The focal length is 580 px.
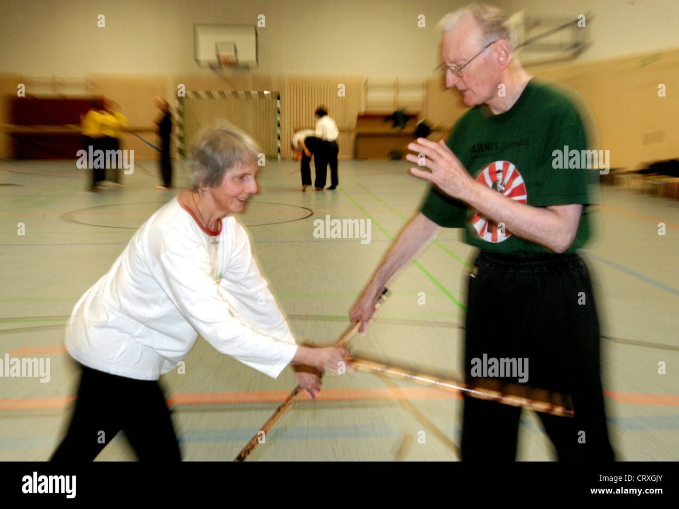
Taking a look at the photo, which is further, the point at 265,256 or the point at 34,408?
the point at 265,256

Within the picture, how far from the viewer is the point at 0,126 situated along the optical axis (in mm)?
22232

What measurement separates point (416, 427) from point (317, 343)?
139 cm

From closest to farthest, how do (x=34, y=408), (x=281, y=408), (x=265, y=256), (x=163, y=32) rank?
(x=281, y=408)
(x=34, y=408)
(x=265, y=256)
(x=163, y=32)

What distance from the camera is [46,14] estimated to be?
23179 mm

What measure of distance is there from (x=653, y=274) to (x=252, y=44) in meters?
20.8

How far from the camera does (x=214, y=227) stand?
2104 mm

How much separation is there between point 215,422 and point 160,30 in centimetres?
2381

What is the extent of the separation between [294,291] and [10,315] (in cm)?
250

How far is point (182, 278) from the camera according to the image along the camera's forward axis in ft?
6.16

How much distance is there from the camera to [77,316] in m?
2.10

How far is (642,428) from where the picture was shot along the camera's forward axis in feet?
10.3

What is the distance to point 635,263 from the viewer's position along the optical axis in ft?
22.5

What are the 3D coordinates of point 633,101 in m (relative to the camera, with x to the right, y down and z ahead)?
(7.53, -3.92, 14.92)

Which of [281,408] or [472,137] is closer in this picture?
[472,137]

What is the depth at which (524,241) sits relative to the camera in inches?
73.4

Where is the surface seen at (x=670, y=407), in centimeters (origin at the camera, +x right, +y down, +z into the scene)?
(190, 88, 335)

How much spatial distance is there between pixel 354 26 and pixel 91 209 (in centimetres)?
1707

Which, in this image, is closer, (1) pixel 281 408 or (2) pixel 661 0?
(1) pixel 281 408

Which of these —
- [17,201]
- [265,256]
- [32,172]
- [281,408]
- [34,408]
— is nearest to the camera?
[281,408]

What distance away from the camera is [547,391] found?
195 centimetres

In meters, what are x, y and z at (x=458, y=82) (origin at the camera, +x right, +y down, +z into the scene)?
(0.39, -0.57, 1.93)

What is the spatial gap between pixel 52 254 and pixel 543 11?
59.2 ft
